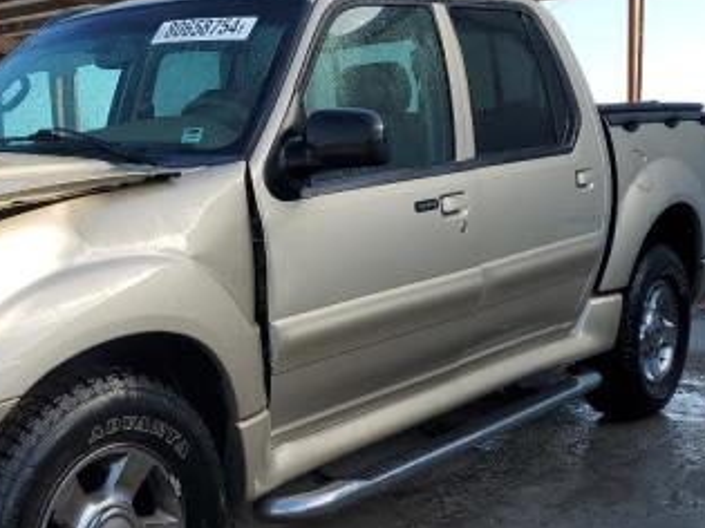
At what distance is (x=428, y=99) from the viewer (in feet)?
12.6

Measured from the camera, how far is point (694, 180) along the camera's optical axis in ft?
18.0

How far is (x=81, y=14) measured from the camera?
408 centimetres

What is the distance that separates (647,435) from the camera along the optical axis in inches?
203

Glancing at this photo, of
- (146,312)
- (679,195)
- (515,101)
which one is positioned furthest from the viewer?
(679,195)

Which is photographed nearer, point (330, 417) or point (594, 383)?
point (330, 417)

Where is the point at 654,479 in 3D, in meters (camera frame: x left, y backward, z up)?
(-1.19, -4.50, -0.86)

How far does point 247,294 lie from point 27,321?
761 millimetres

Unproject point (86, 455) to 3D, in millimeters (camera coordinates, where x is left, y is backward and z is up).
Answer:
(609, -2465, -437)

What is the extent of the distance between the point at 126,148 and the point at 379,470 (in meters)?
1.26

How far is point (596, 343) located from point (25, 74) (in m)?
2.59

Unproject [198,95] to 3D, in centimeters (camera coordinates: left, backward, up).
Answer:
(47, -337, 51)

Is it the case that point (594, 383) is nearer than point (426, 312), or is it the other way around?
point (426, 312)

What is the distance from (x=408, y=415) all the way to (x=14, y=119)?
1647mm

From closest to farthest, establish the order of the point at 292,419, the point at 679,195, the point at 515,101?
the point at 292,419, the point at 515,101, the point at 679,195

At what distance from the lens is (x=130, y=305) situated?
2.55 m

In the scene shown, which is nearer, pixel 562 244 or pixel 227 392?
pixel 227 392

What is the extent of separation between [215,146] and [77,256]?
73 cm

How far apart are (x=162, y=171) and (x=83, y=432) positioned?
72cm

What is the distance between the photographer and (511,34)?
444 cm

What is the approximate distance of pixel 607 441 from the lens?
5.06 metres

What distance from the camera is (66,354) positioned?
2.39 meters

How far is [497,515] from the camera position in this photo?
4.06 metres
